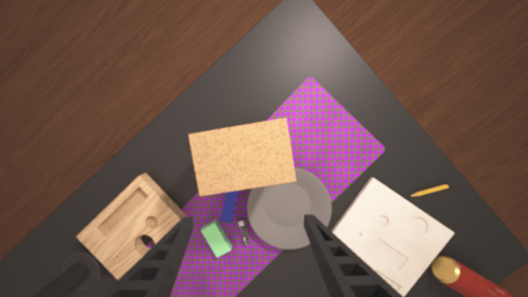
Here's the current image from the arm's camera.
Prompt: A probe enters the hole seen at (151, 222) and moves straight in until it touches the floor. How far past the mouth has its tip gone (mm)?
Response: 14 mm

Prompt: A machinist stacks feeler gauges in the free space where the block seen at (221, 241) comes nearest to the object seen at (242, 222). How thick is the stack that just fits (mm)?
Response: 30 mm

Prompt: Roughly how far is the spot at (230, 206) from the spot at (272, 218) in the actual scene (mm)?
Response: 99 mm

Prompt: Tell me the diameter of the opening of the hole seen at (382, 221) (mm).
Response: 26 mm

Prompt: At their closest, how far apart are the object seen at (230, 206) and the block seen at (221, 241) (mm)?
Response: 14 mm

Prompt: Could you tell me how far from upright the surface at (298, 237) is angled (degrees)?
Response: 60°

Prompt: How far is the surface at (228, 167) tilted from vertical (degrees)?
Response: 90°

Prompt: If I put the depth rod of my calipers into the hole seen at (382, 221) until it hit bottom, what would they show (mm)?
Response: 4 mm

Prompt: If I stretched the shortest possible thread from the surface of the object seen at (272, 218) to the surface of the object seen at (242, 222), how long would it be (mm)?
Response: 14 mm

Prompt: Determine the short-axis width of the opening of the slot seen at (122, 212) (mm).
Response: 29 mm

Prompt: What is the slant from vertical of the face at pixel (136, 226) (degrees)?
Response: 90°

